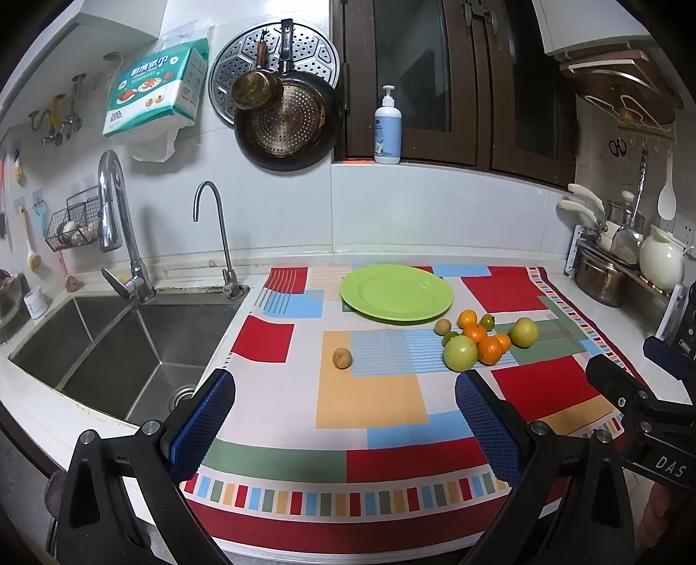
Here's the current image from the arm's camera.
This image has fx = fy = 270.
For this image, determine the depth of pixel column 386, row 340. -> approximately 39.9 cm
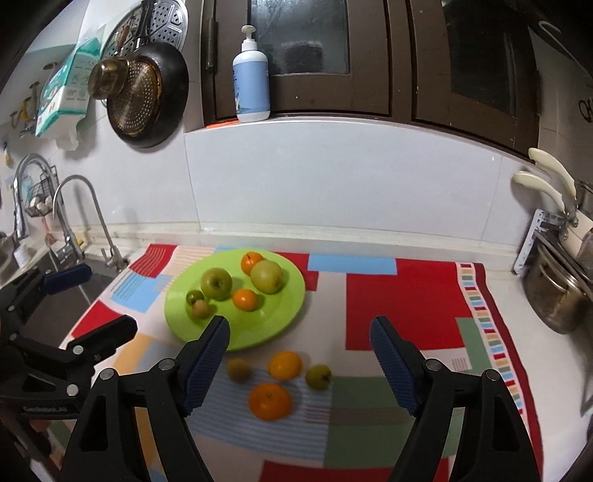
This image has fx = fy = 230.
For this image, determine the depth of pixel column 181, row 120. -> approximately 32.1 cm
